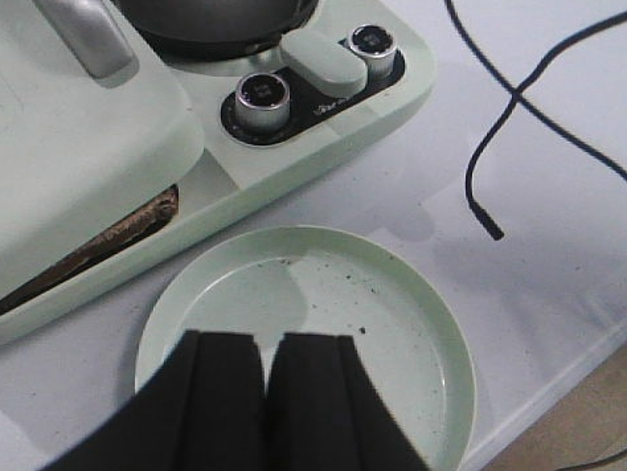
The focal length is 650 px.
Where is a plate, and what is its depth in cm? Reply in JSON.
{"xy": [270, 282], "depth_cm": 40.1}
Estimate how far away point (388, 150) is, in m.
0.467
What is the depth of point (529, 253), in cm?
42.6
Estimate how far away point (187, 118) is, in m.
0.312
